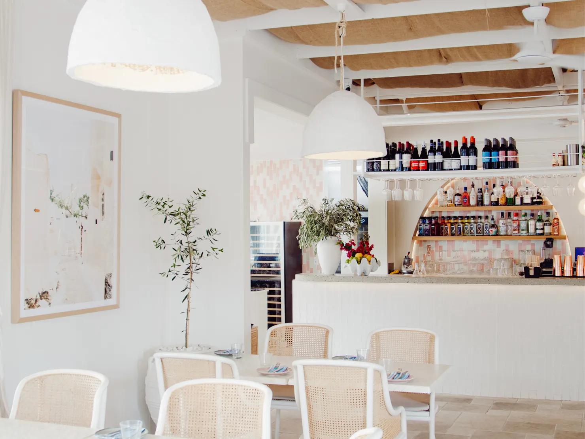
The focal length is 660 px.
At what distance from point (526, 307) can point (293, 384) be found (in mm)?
2926

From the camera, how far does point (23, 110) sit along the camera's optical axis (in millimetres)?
3697

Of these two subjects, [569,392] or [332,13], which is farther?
[569,392]

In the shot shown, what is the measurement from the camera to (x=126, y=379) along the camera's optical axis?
4523 millimetres

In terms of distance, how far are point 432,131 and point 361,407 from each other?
19.6ft

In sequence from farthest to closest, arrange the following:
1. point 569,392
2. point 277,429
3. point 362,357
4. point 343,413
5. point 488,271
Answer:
point 488,271 → point 569,392 → point 277,429 → point 362,357 → point 343,413

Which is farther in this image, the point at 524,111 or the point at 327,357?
the point at 524,111

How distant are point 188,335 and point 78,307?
2.95 feet

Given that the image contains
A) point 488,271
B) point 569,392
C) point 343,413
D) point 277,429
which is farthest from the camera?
point 488,271

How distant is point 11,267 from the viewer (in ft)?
11.9

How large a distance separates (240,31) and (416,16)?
1291 mm

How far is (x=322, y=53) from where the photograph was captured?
564 centimetres

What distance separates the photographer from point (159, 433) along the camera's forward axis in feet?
8.15

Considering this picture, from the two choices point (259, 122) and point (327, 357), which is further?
point (259, 122)

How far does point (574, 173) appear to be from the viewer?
575 centimetres

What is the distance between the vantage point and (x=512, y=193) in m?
8.19

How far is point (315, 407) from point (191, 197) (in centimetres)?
231

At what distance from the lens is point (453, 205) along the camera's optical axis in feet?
27.7

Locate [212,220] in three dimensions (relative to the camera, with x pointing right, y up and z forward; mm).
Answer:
(-606, -10, 4996)

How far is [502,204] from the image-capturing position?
8.19m

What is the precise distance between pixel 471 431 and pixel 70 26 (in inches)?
154

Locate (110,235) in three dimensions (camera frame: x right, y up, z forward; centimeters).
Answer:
(-121, -11, 438)

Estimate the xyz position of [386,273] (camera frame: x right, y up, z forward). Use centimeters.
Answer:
(119, -68, 830)
